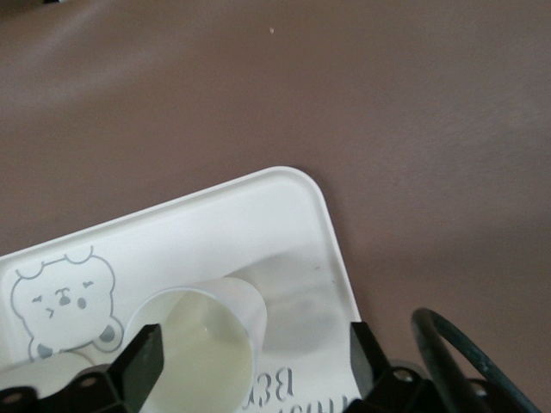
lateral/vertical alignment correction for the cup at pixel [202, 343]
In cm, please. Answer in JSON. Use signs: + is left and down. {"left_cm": 4.2, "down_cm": 4.5}
